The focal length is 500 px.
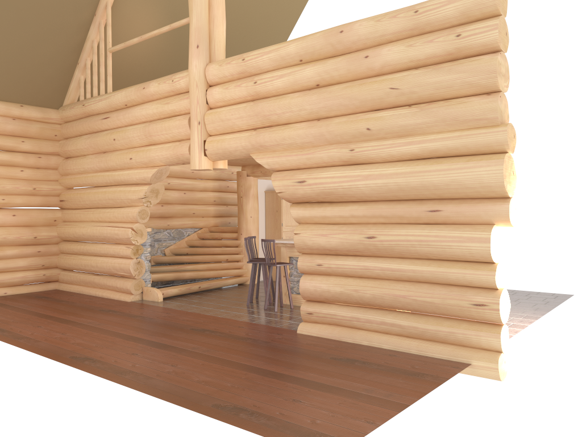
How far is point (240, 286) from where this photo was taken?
12.5 metres

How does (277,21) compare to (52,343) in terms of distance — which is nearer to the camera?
(52,343)

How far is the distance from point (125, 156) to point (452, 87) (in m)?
6.94

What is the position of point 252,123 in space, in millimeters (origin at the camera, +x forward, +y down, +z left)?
(8283, -1564, 630)

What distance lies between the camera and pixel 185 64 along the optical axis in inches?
545

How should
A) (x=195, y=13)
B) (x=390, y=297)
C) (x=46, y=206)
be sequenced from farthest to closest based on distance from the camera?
1. (x=46, y=206)
2. (x=195, y=13)
3. (x=390, y=297)

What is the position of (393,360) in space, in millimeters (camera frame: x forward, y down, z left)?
(6092, 1714, -1240)

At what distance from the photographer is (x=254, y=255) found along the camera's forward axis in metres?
10.6

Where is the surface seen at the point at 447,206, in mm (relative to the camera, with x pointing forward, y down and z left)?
(6264, -152, -1939)

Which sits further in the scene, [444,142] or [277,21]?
[277,21]

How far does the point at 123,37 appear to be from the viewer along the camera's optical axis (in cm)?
1219

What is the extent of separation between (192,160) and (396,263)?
4267mm

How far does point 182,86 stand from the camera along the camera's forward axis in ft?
31.0

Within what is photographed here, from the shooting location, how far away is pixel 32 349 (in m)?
6.78

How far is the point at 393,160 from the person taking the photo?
6.75 meters

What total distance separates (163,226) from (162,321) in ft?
14.7

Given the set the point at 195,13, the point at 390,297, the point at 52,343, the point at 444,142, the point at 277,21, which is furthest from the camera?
the point at 277,21

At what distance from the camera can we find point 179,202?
42.5 feet

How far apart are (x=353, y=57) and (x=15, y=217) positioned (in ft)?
28.9

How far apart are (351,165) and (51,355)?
4.71 meters

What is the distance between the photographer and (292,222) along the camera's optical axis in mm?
13703

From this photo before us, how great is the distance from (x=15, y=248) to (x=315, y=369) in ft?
29.2

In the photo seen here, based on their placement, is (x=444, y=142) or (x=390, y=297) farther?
(x=390, y=297)
